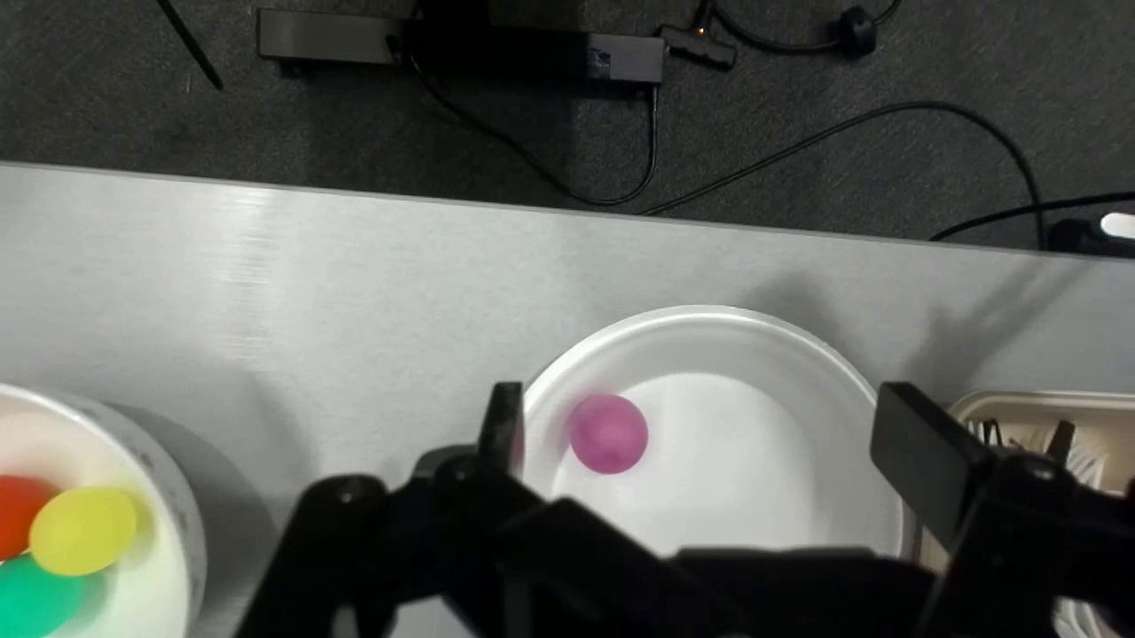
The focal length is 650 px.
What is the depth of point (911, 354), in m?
0.362
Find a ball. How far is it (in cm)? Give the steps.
Pixel: (609, 433)
Endpoints: (578, 404), (636, 462)
Size in the image = sqrt((636 - 578)**2 + (462 - 404)**2) = 82 px
Real size ~ 4.1 cm
Distance from the camera = focal length * real size / size in the image = 650 * 4.1 / 82 = 32.5 cm
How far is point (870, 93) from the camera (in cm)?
110.3
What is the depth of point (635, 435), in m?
0.319
